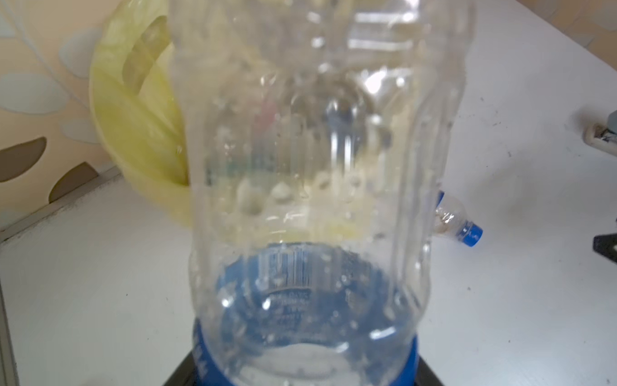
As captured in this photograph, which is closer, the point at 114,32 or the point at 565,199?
the point at 114,32

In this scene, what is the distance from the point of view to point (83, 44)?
1.316 feet

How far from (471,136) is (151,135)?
0.49 m

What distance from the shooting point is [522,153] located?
1.656 feet

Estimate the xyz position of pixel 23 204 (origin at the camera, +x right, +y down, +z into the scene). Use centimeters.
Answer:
(-49.4, 1.9, 51.7)

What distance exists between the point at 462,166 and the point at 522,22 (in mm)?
348

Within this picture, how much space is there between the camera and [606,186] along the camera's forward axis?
0.48 m

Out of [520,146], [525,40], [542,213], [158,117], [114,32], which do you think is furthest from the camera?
[525,40]

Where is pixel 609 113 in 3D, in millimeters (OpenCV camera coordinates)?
(510, -126, 524)

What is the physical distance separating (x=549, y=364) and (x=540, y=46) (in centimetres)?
52.5

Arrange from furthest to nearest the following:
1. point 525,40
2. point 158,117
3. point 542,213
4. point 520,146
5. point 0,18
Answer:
point 525,40 > point 520,146 > point 542,213 > point 0,18 > point 158,117

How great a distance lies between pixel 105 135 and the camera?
212mm

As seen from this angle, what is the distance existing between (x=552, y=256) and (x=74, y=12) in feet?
2.32

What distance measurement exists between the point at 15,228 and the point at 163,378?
14.88 inches

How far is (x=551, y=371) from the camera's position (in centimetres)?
38.9

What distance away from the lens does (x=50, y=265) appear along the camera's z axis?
48.4cm

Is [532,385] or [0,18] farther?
[532,385]

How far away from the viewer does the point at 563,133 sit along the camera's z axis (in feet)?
1.69

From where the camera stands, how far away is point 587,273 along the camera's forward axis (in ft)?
1.41

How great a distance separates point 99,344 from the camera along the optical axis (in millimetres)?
434

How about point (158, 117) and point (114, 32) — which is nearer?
point (114, 32)

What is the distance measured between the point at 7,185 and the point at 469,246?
0.73m

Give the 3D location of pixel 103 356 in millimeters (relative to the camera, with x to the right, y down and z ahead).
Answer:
(-292, 218, 427)
